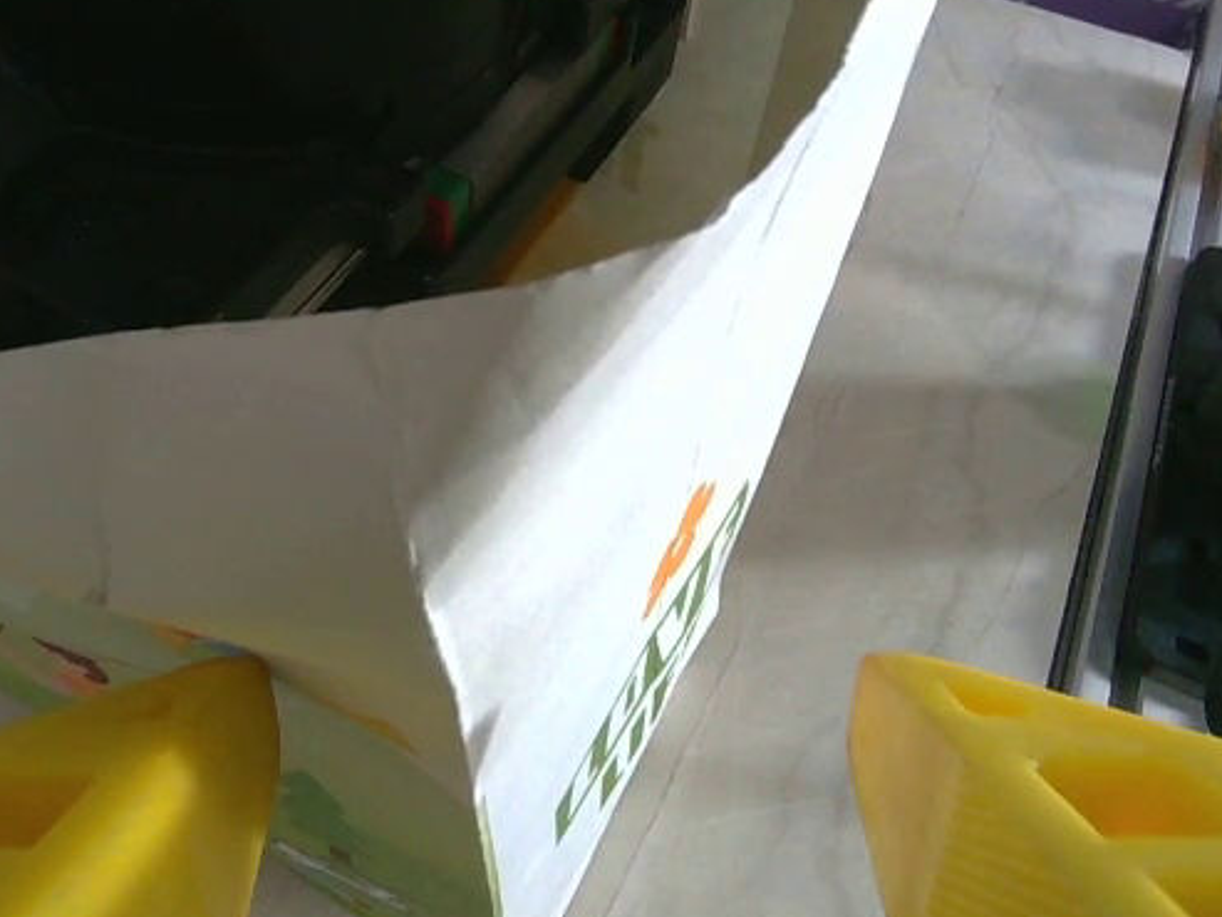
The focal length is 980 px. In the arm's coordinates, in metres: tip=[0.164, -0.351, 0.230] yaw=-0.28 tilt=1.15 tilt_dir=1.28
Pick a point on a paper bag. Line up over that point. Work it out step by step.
Paper bag: pixel (301, 511)
Spot straight below the gripper: below the picture
Error right in the picture ≈ -0.020 m
Error up in the picture ≈ 0.003 m
Picture right, in the arm's axes = (cos(yaw), sin(yaw)) = (cos(-0.28), sin(-0.28)) = (0.961, -0.276)
Picture up, in the arm's axes = (-sin(yaw), cos(yaw)) = (0.276, 0.961)
Move = error right * picture right + error up * picture up = -0.020 * (0.961, -0.276) + 0.003 * (0.276, 0.961) = (-0.018, 0.008) m
Goal = tip + move = (0.164, -0.351) + (-0.018, 0.008) = (0.146, -0.343) m
Distance to move = sqrt((-0.018)^2 + 0.008^2) = 0.01970 m
Already lined up (within 0.02 m)? 0.01970 < 0.02, so yes
